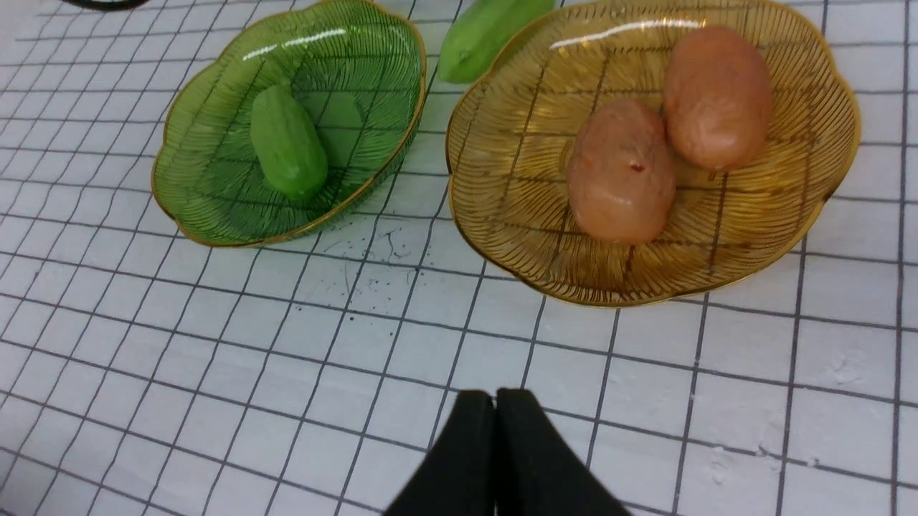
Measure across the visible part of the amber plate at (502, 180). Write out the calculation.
Real span ≈ 24.6 cm
Opposite edges: (447, 153), (855, 153)
Span in pixels = 855 - 447 = 408 px
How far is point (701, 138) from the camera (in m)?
0.376
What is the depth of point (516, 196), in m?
0.456
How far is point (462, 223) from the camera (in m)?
0.427
